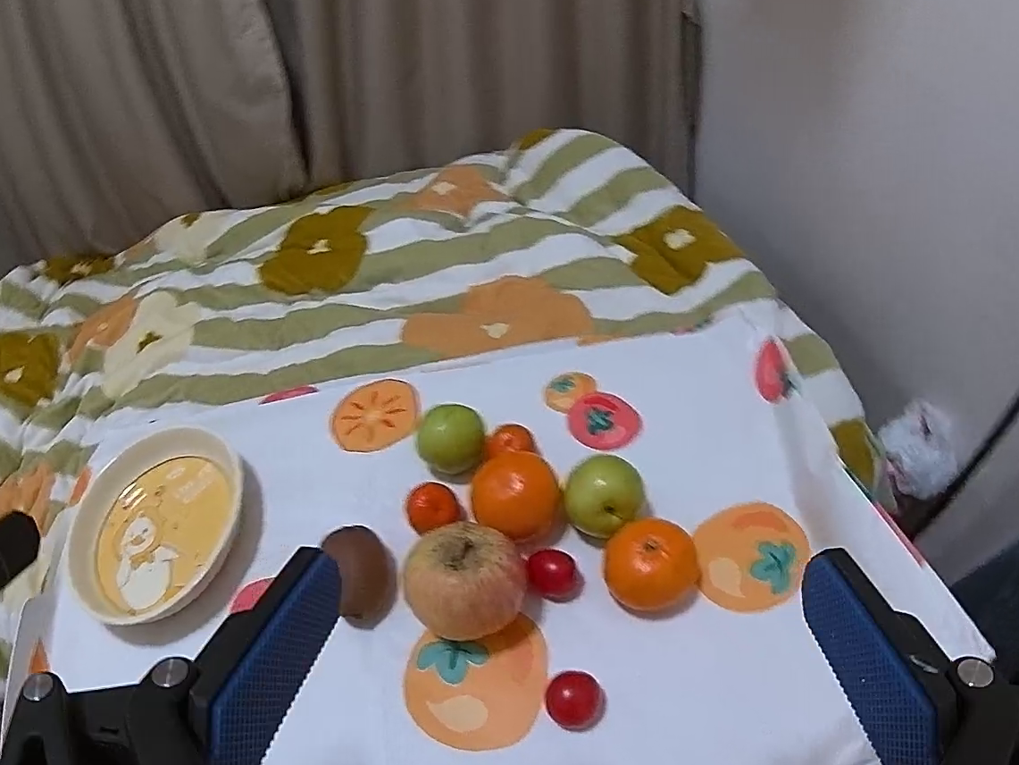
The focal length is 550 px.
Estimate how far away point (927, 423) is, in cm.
74.2
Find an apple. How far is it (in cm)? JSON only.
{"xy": [603, 486], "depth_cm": 34.6}
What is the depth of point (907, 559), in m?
0.270
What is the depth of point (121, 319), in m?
0.878
